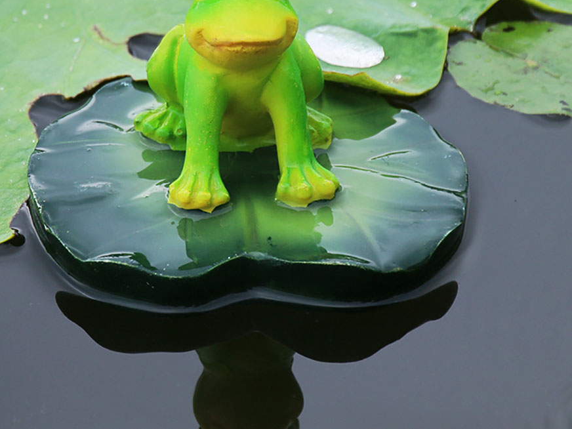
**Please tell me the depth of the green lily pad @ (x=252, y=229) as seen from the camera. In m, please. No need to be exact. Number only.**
0.36

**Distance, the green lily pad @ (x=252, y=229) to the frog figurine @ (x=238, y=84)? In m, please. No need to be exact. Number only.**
0.04

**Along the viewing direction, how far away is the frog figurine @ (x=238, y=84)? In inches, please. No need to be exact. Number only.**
14

